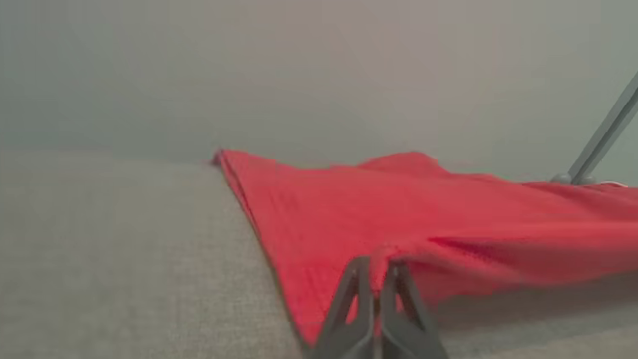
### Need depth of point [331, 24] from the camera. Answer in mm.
About 422 millimeters from the camera.

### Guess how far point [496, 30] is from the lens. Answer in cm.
Depth: 46.9 centimeters.

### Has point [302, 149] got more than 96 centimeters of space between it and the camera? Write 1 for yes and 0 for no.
0

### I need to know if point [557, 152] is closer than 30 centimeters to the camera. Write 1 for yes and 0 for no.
0

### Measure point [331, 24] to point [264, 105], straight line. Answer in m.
I'd say 0.109 meters.

